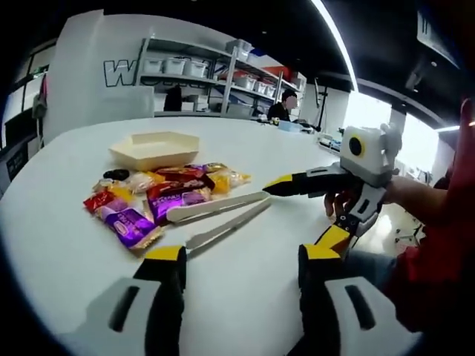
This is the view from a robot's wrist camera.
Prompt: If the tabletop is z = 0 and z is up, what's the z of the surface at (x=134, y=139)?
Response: Its height is 0.023m.

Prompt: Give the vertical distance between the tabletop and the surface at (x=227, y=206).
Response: Its height is 0.000m.

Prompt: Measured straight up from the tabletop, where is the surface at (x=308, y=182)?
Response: It's 0.046m up.

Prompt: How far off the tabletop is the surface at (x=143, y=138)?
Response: Its height is 0.025m.

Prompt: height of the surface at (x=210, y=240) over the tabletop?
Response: Its height is 0.000m.

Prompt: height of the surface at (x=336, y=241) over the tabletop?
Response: Its height is 0.035m.

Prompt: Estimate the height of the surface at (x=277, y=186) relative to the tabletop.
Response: Its height is 0.025m.

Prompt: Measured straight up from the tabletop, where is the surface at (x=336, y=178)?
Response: Its height is 0.065m.

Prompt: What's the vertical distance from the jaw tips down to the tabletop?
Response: The tips are 0.026m up.

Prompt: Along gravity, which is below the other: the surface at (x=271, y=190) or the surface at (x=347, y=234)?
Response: It's the surface at (x=271, y=190).

